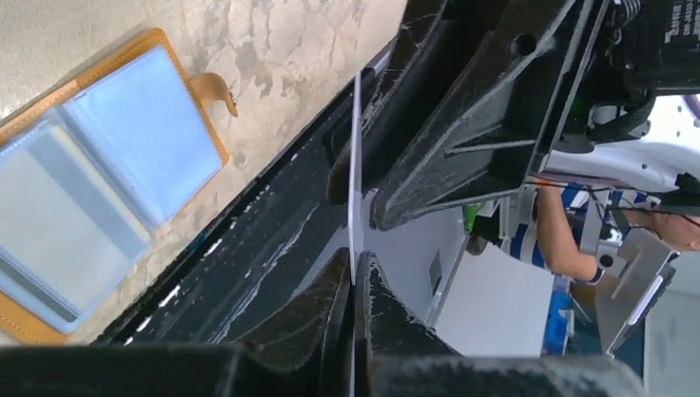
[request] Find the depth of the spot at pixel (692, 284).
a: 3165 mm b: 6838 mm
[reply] a
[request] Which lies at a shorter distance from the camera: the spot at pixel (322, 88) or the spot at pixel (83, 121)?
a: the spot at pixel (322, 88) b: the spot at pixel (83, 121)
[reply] b
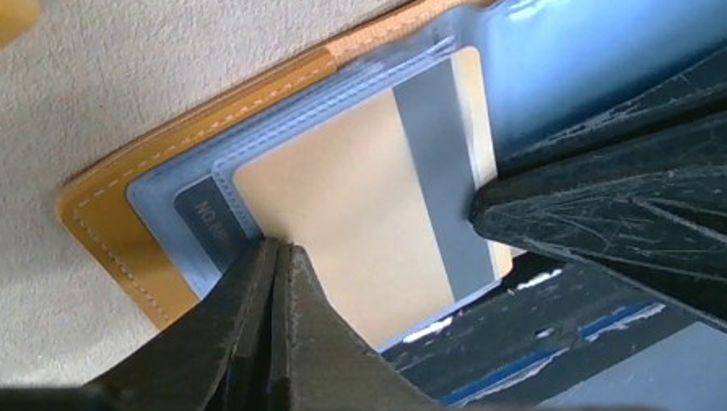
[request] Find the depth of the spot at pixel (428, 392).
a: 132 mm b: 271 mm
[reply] b
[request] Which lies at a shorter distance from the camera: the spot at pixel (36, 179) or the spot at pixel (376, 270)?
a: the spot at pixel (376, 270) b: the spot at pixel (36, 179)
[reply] b
